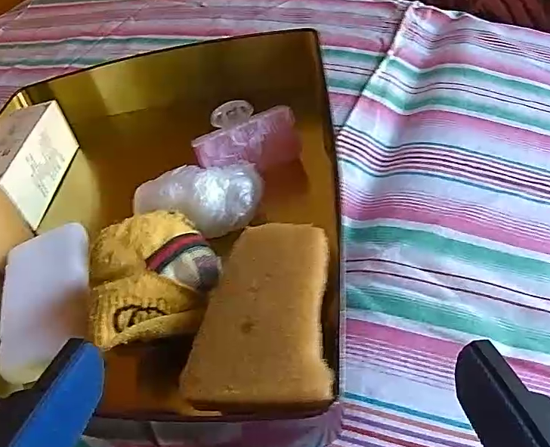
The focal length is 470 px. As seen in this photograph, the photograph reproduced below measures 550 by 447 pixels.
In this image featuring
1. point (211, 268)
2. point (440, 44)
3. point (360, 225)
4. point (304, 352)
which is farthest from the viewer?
point (440, 44)

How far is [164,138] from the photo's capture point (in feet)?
1.140

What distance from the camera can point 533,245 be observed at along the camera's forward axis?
0.236 m

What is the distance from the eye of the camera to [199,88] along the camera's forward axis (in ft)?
1.194

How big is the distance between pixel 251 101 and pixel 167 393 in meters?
0.230

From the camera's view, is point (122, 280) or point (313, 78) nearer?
point (122, 280)

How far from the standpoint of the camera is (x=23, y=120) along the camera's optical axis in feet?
1.042

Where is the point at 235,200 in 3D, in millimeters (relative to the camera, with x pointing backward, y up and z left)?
(-251, 13, 21)

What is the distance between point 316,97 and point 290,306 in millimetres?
213

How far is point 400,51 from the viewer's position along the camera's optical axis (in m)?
0.382

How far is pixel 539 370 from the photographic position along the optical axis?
189mm

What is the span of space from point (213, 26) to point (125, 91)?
0.509 ft

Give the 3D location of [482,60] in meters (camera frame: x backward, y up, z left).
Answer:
(-0.355, 0.139, -0.178)

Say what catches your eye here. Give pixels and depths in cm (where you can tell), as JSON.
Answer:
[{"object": "table", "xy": [508, 211], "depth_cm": 25.3}, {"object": "gold tray", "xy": [322, 138]}]

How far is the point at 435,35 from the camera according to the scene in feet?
1.335

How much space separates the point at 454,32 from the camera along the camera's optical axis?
39.6 centimetres

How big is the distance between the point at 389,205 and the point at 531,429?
0.679ft

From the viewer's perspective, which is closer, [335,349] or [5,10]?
[335,349]
